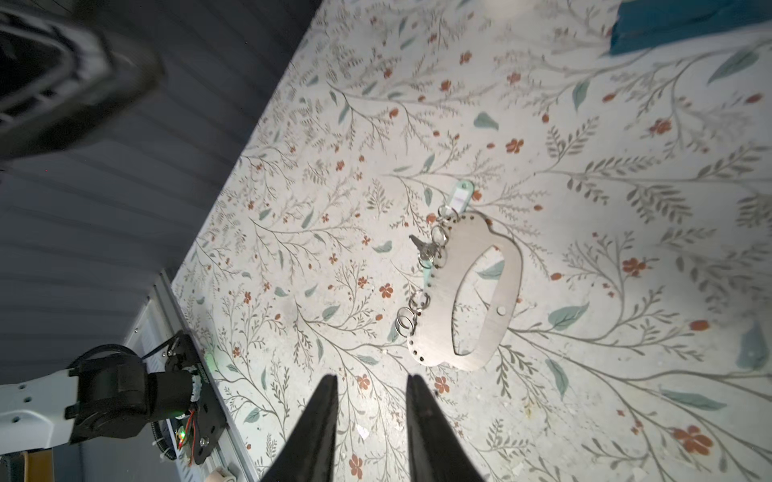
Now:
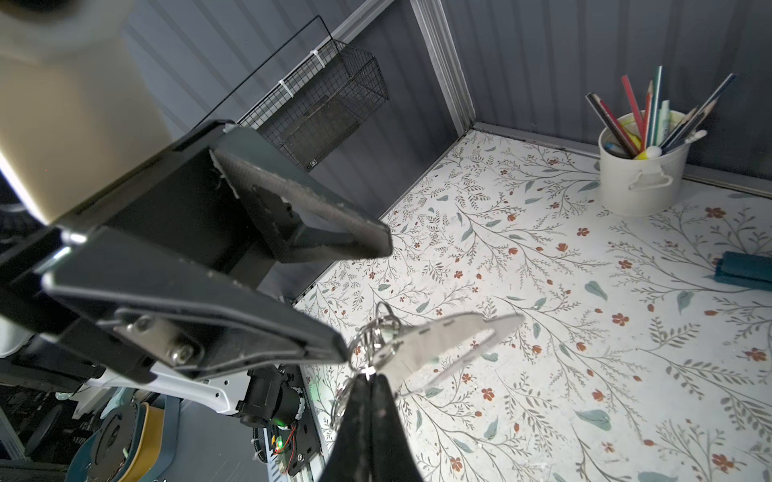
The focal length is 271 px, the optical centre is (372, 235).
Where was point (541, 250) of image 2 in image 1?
[423, 100]
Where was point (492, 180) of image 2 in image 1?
[362, 36]
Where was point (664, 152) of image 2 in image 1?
out of view
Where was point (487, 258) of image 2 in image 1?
[368, 133]
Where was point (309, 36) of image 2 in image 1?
out of view
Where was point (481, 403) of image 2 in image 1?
[381, 304]
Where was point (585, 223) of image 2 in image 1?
[466, 46]
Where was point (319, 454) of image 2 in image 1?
[226, 429]
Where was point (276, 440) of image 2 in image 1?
[179, 432]
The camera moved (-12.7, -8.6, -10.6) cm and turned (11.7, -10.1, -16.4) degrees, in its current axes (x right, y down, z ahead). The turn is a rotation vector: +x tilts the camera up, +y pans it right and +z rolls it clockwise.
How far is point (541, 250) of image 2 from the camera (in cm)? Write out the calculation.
Same point in image 1: (423, 100)
Lens distortion: small, but non-square pixels can throw off triangulation
Depth by eye ≈ 47.0 cm
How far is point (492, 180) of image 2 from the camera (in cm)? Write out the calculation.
Same point in image 1: (362, 36)
Lens distortion: small, but non-square pixels can throw off triangulation
Depth by eye ≈ 62.0 cm
